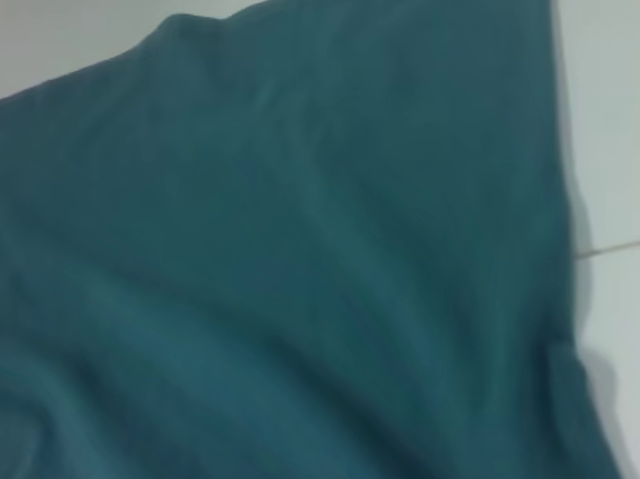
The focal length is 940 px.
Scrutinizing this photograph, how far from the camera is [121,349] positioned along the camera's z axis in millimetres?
419

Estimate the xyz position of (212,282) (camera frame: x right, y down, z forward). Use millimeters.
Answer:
(-48, 19, 425)

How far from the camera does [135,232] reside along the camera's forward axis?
0.483 meters

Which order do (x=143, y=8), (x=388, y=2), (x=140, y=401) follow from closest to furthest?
(x=140, y=401) < (x=388, y=2) < (x=143, y=8)

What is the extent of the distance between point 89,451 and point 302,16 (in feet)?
0.998

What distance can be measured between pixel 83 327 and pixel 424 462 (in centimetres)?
20.4

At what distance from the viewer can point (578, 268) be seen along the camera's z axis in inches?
13.22

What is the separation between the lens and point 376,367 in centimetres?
34.4

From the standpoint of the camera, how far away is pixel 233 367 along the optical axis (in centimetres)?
37.9

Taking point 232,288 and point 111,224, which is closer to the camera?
point 232,288

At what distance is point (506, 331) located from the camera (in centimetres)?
32.7

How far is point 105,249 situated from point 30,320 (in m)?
0.050

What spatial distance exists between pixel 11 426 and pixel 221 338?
10.2cm

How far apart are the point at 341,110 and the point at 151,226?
0.371ft

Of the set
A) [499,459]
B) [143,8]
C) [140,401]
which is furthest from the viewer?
[143,8]

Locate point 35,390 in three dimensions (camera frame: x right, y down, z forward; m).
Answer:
(-0.126, 0.067, 0.427)

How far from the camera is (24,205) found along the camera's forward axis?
55.7 centimetres

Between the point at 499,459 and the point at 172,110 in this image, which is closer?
the point at 499,459

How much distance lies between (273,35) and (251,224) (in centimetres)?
17.4

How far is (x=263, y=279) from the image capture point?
1.344 ft

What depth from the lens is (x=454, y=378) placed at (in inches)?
12.68

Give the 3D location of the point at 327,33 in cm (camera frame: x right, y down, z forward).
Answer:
(0.5, -11.8, 54.5)
